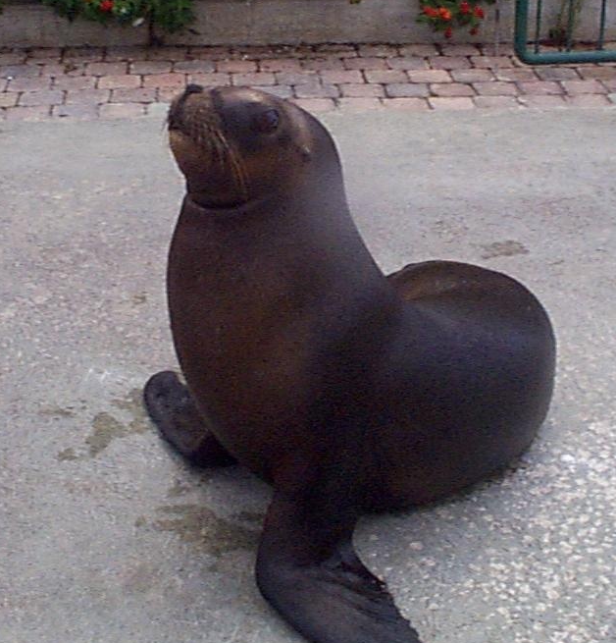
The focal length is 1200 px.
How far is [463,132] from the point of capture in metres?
5.92

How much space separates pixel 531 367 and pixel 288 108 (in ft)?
3.18

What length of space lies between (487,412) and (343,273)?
1.92 ft

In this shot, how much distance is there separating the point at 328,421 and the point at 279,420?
0.11 meters

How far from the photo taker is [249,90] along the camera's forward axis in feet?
8.23

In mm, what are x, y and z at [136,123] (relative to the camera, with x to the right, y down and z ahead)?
(-863, -999, 6042)

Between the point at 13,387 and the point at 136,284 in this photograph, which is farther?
the point at 136,284

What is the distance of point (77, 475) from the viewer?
10.6 ft

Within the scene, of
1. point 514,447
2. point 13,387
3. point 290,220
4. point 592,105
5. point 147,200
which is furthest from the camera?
point 592,105

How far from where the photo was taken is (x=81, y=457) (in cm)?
331

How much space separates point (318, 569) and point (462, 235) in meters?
2.33

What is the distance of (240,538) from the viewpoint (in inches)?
117

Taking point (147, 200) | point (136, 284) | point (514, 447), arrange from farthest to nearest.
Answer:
point (147, 200) > point (136, 284) > point (514, 447)

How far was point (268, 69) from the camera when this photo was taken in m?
6.91

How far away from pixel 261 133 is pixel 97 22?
502cm

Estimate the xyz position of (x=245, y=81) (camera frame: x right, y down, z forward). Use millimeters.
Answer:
(-349, -1340, 6711)

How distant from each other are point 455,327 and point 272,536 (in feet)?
2.20

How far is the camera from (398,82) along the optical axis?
21.9ft

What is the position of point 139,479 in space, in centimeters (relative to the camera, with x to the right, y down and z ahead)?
(-45, 42, 321)

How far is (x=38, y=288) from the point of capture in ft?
14.1

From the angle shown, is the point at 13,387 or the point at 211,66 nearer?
the point at 13,387

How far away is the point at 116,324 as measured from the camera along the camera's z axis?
13.3ft

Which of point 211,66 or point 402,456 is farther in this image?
point 211,66
